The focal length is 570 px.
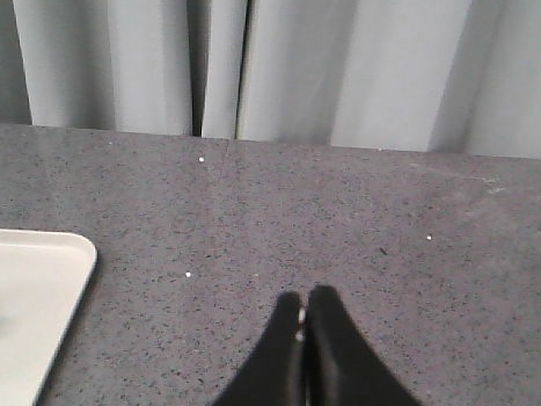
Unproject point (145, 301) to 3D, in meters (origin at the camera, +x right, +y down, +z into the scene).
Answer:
(-0.101, 0.079, 0.476)

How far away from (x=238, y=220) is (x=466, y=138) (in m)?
0.339

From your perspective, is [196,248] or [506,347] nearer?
[506,347]

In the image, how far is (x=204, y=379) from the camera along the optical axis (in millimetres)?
419

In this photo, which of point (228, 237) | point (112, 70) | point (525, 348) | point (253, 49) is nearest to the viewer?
point (525, 348)

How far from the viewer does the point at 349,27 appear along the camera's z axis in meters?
0.644

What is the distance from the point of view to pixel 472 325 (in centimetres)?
47.0

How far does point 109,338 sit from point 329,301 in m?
0.372

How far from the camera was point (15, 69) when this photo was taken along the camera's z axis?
0.699 meters

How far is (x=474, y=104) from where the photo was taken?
27.11 inches

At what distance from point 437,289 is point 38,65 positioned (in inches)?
19.23

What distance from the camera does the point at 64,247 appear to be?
1.685 ft

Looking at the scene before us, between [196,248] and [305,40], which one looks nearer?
[196,248]

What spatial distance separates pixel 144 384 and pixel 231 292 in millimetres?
105

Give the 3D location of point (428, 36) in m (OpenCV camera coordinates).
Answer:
(0.174, -0.184, 0.618)

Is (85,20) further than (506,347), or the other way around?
(85,20)

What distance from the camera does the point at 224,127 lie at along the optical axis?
2.253ft

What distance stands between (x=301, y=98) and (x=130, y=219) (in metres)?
0.256

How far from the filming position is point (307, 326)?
9.6 centimetres

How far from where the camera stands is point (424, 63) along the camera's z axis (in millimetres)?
636

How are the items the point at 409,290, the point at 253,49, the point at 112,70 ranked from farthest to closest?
the point at 112,70
the point at 253,49
the point at 409,290

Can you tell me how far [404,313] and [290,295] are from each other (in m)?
0.390

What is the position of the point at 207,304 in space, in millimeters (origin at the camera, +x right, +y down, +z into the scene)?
(-51, 83, 476)
